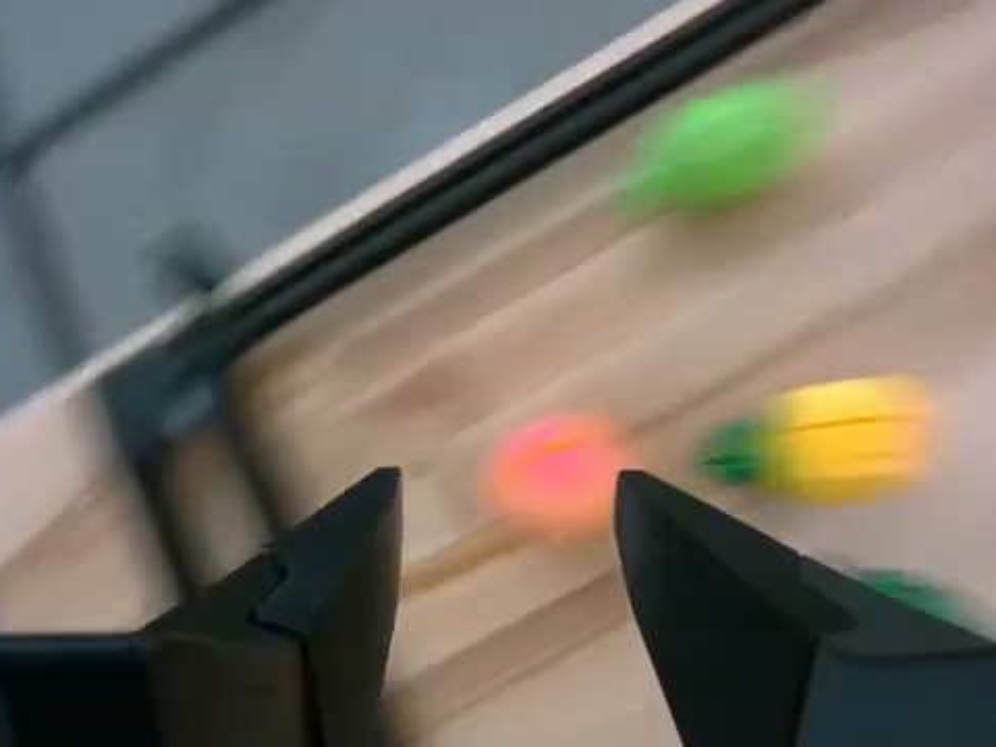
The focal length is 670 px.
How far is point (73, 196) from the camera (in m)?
1.514
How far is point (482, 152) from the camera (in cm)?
33.3
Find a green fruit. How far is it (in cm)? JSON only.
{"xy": [725, 144], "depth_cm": 27.4}
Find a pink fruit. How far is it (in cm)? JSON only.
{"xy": [555, 472], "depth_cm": 29.2}
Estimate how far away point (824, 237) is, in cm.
30.0
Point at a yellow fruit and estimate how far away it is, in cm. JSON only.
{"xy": [843, 434], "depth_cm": 24.7}
